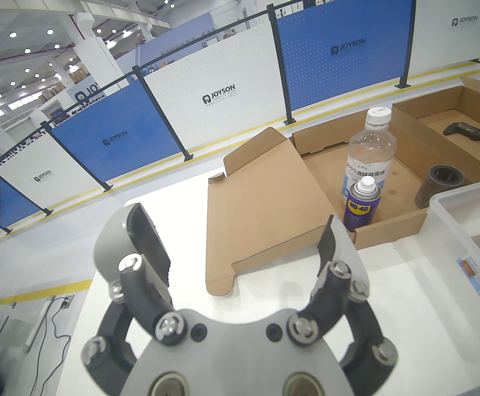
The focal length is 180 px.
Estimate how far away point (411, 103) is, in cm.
42.6
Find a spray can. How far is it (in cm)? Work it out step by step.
Location: (364, 197)
Opposite edges: (347, 198), (375, 209)
Size in pixels = √((375 - 347)² + (209 - 198)²) = 30 px
Real size ≈ 4.2 cm
Distance = focal length × real size / size in pixels = 180 × 4.2 / 30 = 25.2 cm
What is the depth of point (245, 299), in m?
0.311
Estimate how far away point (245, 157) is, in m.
0.510
